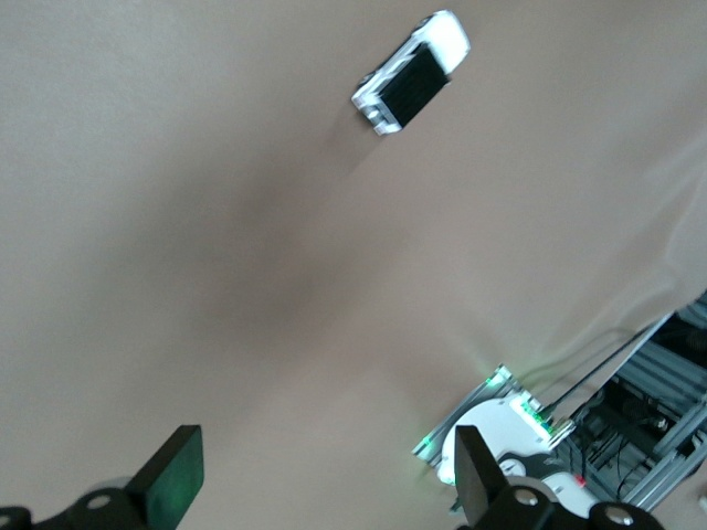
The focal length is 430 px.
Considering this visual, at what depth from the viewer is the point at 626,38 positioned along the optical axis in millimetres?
516

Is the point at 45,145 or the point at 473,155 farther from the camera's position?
the point at 473,155

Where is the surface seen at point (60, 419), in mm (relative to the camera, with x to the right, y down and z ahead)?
(-297, 150, 425)

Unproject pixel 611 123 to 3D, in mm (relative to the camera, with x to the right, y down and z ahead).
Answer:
(334, -193, 557)

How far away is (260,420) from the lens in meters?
0.519

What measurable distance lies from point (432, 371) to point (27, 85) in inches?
21.00

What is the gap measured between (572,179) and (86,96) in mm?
554

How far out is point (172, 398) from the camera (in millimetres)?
463

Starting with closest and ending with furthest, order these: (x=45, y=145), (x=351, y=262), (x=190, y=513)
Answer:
(x=45, y=145), (x=351, y=262), (x=190, y=513)

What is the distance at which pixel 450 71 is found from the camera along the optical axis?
428 millimetres

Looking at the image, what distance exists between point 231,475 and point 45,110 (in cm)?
44.0

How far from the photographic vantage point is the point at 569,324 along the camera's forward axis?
68.1 centimetres

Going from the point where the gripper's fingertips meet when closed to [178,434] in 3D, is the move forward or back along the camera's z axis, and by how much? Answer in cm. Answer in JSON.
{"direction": "back", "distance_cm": 2.4}

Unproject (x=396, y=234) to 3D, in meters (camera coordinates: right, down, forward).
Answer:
(0.045, -0.041, 0.495)

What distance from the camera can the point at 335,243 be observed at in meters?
0.470

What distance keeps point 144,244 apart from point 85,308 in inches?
3.21

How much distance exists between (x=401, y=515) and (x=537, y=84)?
0.666m

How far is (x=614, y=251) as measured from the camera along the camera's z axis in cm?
65.7

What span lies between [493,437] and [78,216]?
577 mm

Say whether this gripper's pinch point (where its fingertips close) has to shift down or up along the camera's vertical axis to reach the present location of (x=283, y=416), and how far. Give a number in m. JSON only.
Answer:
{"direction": "down", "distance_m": 0.120}

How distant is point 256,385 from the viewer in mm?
499

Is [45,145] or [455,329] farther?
[455,329]

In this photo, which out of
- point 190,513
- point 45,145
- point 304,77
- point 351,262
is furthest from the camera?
point 190,513

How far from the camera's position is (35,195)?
34.9cm

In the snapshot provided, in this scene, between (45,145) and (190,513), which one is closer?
(45,145)

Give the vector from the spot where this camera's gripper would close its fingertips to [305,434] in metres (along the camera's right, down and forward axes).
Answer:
(-0.057, 0.152, 0.390)

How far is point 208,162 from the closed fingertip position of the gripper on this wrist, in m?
0.304
